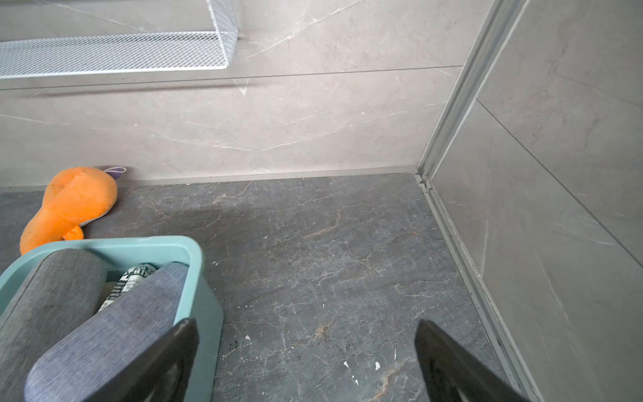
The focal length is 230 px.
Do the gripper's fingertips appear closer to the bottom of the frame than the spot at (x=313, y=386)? No.
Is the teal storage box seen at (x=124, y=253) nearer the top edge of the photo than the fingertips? Yes.
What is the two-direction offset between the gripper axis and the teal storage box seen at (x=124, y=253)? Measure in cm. To center the teal storage box seen at (x=124, y=253) on the tool axis, the gripper moves 23.3 centimetres left and 9.2 centimetres down.
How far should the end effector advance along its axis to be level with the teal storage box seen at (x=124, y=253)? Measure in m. Still 0.160 metres.
